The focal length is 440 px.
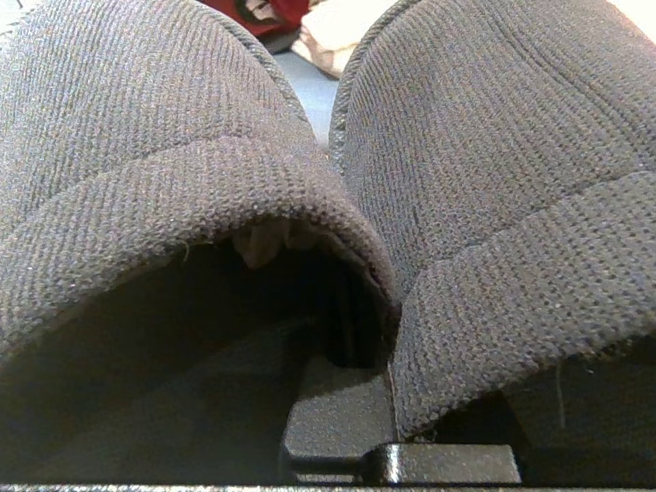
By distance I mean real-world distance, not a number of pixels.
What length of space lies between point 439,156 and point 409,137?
0.012 m

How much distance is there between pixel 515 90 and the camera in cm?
9.0

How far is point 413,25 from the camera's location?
119mm

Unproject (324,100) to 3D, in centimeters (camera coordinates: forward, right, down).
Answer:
(74.0, -0.6, -24.5)

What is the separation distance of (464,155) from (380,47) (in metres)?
0.053

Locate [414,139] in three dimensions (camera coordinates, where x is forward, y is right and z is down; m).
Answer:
(0.103, 0.020, -0.025)

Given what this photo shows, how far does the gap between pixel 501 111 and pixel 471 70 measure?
16 millimetres

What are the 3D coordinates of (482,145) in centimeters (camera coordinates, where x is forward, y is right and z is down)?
(8.8, 3.1, -2.0)

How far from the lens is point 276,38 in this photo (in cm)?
94.2

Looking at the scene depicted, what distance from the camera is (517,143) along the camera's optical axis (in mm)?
84

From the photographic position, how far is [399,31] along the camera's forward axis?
121 mm

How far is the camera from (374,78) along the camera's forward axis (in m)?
0.122

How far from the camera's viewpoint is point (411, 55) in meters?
0.115

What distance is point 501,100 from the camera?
3.58 inches

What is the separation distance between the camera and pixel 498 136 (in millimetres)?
87
